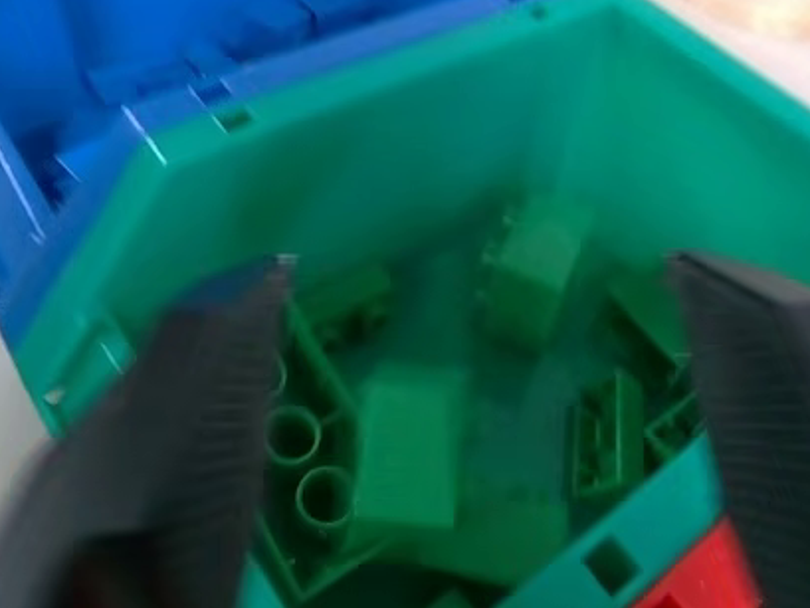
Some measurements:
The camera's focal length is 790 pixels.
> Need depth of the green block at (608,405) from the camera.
Approx. 7.8 inches.
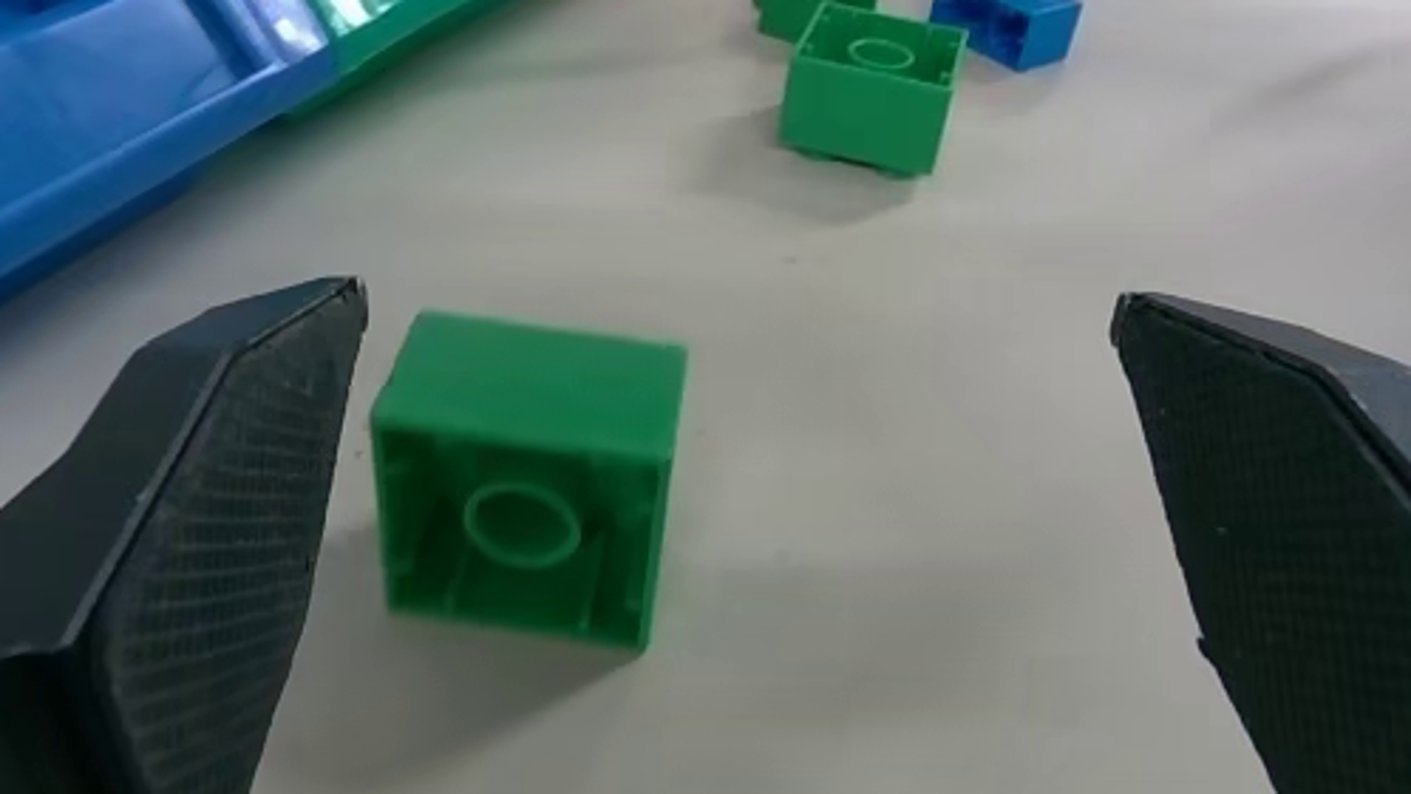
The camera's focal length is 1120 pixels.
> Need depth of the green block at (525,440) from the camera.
Approx. 4.5 inches.
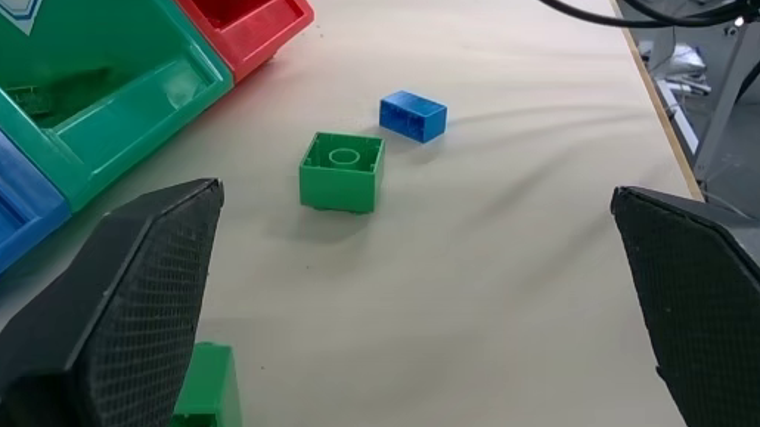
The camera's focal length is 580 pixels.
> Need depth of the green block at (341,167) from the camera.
Approx. 9.8 inches.
